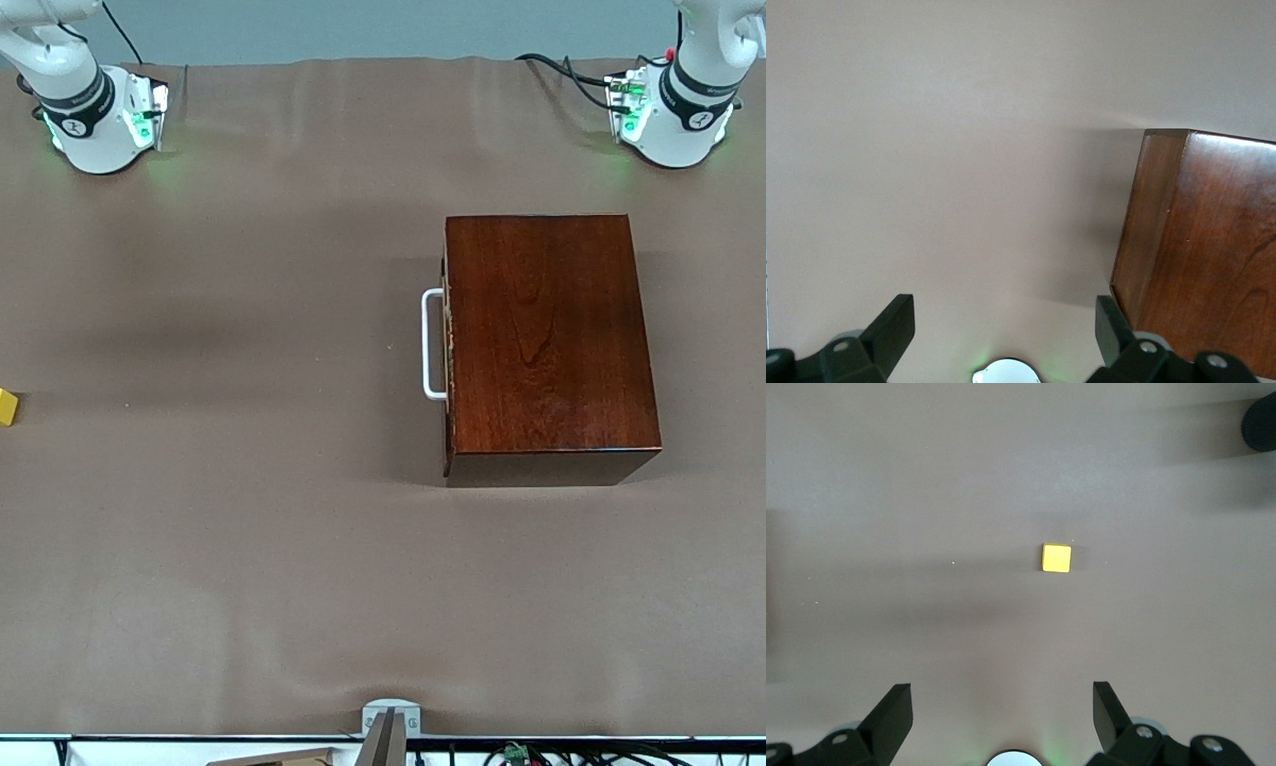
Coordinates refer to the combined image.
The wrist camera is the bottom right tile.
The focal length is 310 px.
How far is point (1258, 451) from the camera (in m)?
0.570
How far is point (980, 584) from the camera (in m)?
0.642
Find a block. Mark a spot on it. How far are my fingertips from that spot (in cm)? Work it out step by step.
Where the fingertips would meet: at (1002, 688), depth ≈ 16.4 cm
Block: at (1056, 558), depth ≈ 58.8 cm
Ahead = object depth - fingertip depth = 58.8 - 16.4 = 42.4 cm
Right of the fingertips ≈ 7.4 cm
Down from the fingertips ≈ -9.3 cm
Distance = sqrt(ahead^2 + right^2 + down^2) = sqrt(42.4^2 + 7.4^2 + (-9.3)^2) = 44.0 cm
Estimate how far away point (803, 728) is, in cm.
72.9
